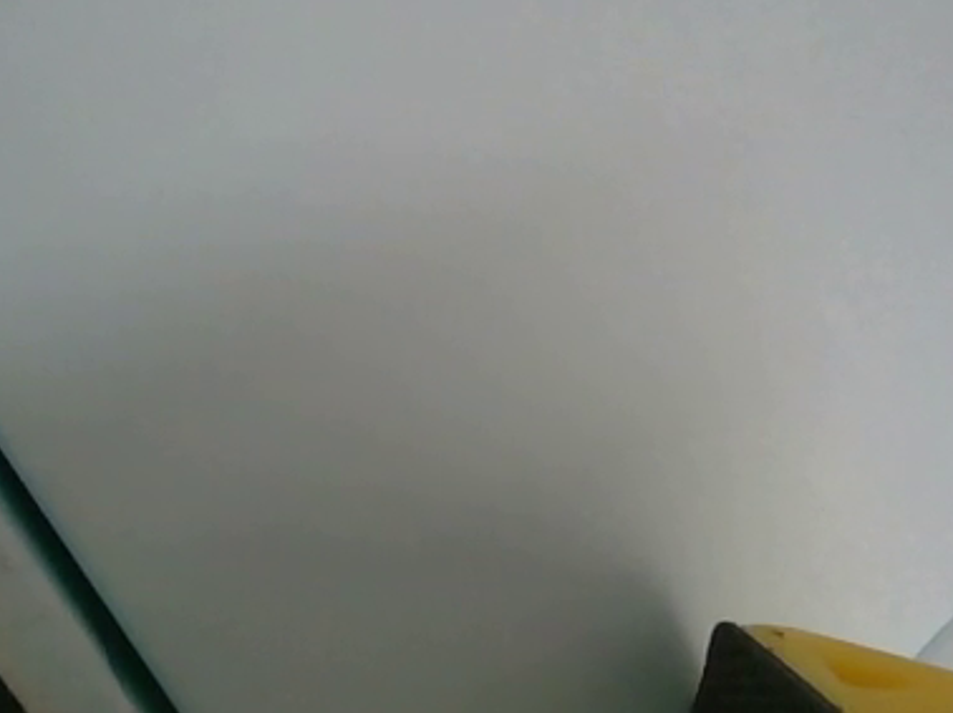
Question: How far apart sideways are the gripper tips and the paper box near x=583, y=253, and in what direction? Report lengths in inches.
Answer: 0.8 in to the right.

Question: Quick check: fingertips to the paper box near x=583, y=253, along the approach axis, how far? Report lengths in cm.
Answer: 2.2 cm.

